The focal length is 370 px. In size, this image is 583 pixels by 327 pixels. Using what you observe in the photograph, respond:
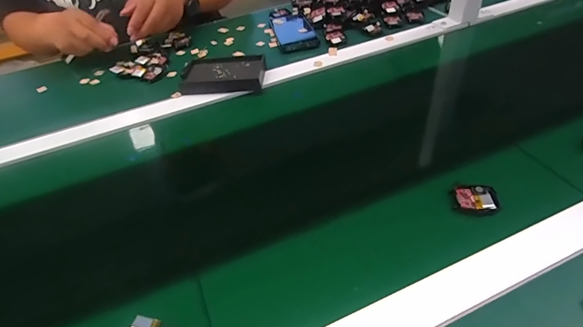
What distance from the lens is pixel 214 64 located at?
0.670 m

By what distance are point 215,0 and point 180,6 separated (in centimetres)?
18.3

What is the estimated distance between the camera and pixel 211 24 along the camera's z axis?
0.845 meters

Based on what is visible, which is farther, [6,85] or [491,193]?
[6,85]

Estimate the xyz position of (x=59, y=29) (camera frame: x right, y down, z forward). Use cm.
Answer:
(-43.0, -24.8, 68.1)

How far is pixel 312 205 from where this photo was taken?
3.734 feet

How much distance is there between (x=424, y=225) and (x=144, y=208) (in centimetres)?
76.8

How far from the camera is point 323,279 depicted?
53.9cm

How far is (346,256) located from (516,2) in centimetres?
68.0

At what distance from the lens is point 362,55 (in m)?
0.684

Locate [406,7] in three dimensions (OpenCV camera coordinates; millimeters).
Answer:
(254, -342, 808)

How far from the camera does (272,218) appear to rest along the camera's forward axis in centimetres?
114.4

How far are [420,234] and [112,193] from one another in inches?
30.35

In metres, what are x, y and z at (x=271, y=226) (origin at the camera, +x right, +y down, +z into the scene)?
(-0.063, 0.196, 1.146)

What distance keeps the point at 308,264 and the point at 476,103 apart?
1.759 feet

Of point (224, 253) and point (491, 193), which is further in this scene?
point (224, 253)

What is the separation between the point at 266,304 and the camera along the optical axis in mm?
521

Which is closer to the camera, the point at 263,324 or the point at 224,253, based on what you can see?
the point at 263,324

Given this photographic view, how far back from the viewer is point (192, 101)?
61.3 centimetres

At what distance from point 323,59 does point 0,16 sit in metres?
0.769

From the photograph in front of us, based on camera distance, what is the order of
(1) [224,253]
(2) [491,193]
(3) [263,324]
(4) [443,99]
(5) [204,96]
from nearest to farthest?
(2) [491,193] < (3) [263,324] < (5) [204,96] < (4) [443,99] < (1) [224,253]

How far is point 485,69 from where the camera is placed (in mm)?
740

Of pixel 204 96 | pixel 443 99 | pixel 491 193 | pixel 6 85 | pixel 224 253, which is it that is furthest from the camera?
pixel 224 253
